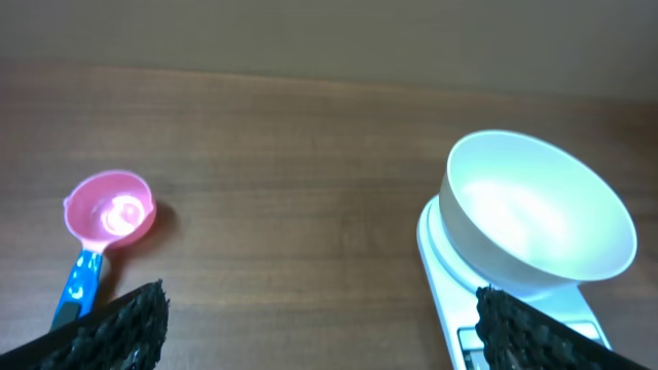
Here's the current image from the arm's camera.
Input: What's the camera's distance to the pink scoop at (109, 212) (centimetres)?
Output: 33.0cm.
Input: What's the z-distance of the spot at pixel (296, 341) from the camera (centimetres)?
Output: 28.7cm.
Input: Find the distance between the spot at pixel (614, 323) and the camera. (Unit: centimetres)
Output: 33.8cm.
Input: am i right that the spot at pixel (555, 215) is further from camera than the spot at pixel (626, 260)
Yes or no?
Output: Yes.
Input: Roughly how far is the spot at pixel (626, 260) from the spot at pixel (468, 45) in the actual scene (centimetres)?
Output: 39.9cm.
